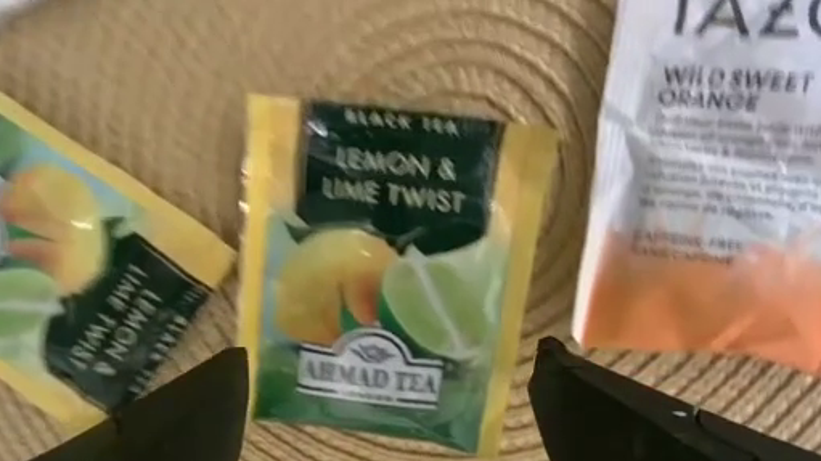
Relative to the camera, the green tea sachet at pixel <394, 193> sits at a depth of 11.8 centimetres.
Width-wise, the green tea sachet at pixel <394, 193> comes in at 6.7 centimetres.
